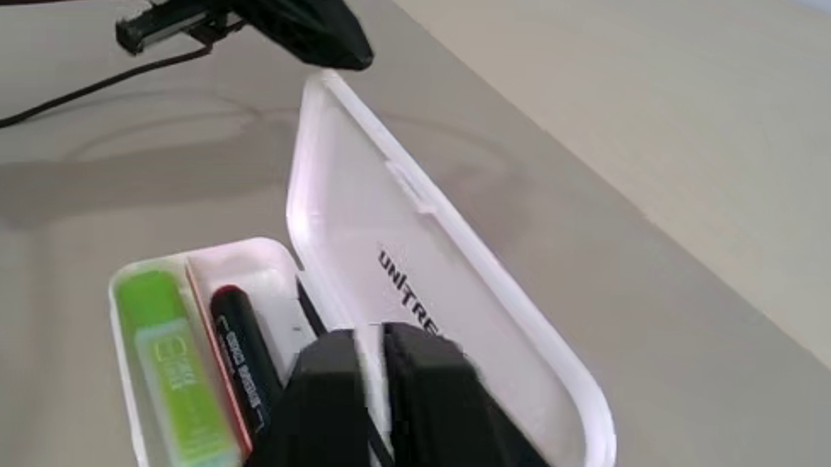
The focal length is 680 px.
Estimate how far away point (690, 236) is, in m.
0.388
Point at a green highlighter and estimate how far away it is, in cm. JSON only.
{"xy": [203, 452], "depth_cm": 24.7}
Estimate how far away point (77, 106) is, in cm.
46.6
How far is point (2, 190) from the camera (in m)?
0.390
